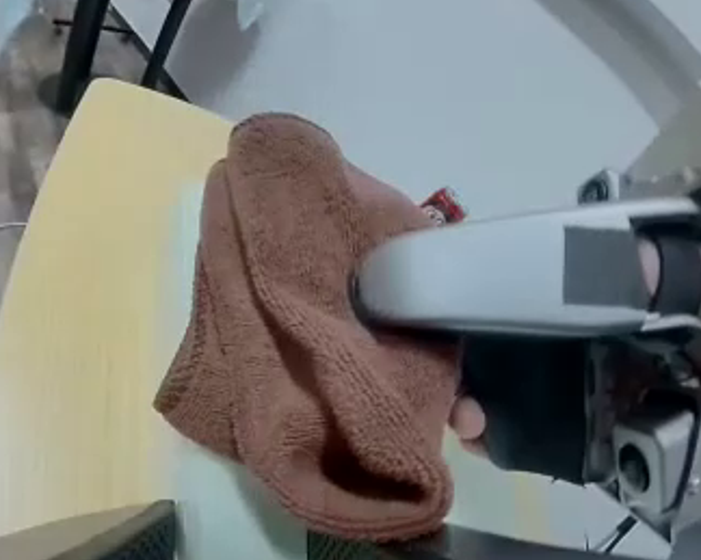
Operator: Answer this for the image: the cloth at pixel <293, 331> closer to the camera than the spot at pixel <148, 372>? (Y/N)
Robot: Y.
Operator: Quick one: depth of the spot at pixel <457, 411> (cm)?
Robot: 13.6
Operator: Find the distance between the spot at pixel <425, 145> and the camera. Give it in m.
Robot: 1.090
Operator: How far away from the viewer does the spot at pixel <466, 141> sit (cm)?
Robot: 102.6
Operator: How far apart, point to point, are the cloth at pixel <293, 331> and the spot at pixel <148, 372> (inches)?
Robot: 3.5
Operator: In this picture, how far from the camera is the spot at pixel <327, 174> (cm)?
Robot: 12.7
